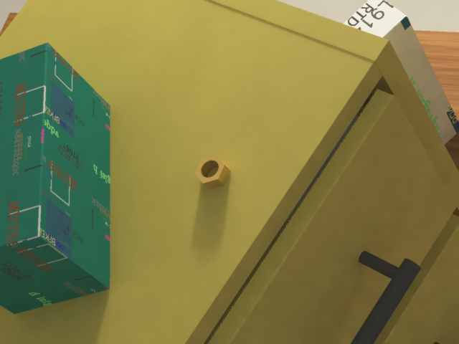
1. What's the distance to the nut at 208,167 from the camera position?
About 59.5cm.
2. What's the distance to the box at 51,182 from the camera position?
About 55.9cm.
3. What's the distance to the surface at 439,299 from the camera position?
About 73.6cm.
